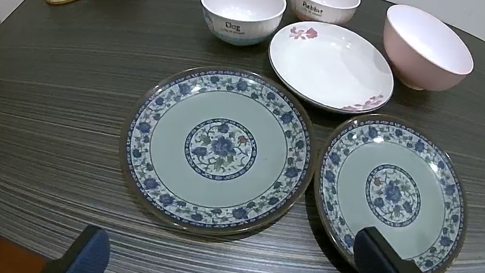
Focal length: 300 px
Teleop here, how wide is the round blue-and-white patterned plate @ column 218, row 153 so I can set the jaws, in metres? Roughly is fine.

Approximately 0.19 metres.

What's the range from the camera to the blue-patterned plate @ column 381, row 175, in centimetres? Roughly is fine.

Approximately 30 centimetres.

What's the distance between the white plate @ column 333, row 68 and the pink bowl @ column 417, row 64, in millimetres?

Approximately 118 millimetres.

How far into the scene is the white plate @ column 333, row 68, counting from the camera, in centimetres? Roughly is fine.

Approximately 39 centimetres.

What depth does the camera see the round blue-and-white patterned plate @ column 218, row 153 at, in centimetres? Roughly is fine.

Approximately 30 centimetres.

